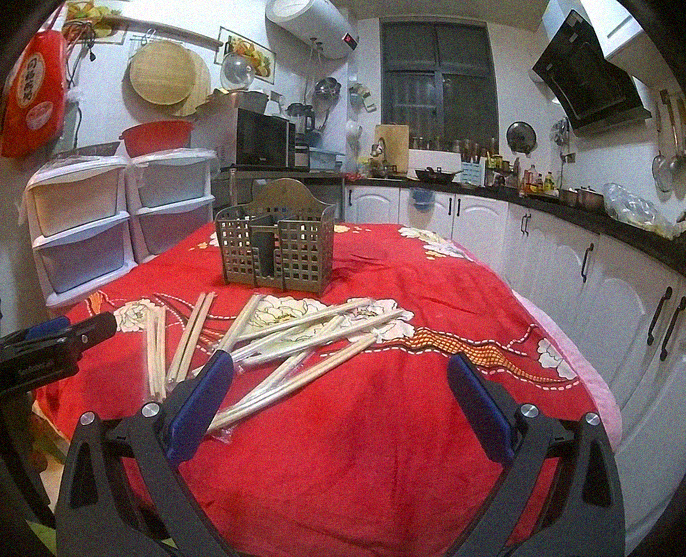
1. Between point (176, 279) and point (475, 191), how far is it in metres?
1.83m
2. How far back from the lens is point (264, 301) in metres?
0.34m
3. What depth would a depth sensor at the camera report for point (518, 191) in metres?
1.71m
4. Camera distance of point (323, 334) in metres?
0.28m
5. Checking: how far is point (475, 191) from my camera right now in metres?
1.60m
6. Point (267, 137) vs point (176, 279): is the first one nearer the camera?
nope
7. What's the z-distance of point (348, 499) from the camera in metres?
0.11m
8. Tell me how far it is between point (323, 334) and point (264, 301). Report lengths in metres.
0.11m
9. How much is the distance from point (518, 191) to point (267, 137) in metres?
1.91m
